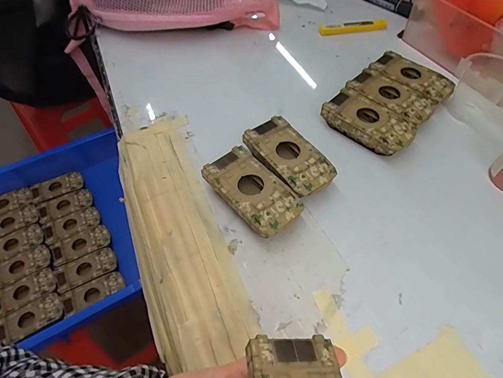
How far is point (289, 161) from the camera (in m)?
0.325
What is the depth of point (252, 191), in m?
0.300
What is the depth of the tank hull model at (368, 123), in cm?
36.6
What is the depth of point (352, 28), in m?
0.497
